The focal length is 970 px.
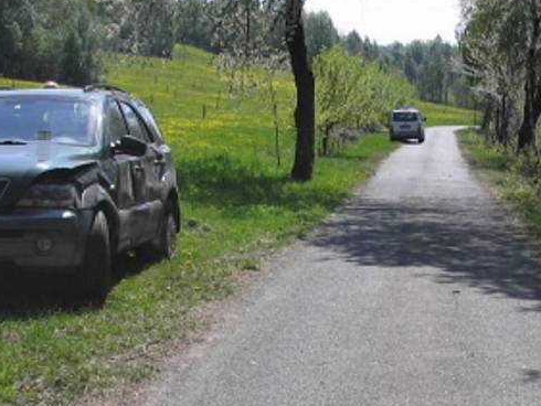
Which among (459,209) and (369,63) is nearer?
(459,209)

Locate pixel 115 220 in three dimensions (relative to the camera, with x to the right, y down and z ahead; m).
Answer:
(-1.37, 0.15, 8.47)

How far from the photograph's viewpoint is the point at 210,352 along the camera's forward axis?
7.14 meters

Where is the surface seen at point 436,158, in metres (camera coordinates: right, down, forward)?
(7.51, -2.02, 44.23)

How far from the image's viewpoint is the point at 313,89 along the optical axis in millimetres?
24397

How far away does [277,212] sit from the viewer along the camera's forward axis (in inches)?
679

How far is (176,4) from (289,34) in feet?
9.03

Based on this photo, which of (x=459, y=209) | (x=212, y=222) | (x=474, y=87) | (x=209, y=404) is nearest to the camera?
(x=209, y=404)

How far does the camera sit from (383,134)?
2952 inches

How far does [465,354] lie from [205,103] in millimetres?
68722

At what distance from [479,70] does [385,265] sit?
43619mm

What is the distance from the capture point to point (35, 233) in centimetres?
738

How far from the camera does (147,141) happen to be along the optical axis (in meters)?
10.5

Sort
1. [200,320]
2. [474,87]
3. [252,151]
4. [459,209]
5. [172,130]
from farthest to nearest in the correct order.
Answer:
[474,87] > [172,130] > [252,151] > [459,209] > [200,320]

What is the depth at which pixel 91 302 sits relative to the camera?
8.12 m

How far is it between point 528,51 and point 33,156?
30.2 m

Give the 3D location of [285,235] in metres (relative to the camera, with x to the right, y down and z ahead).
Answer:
(0.22, 0.49, 14.50)

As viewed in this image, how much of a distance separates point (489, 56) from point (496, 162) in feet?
19.9

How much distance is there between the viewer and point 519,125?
158 feet

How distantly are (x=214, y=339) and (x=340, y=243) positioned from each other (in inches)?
257

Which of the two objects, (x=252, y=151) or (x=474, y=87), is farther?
(x=474, y=87)

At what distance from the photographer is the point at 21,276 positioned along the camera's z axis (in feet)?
27.1
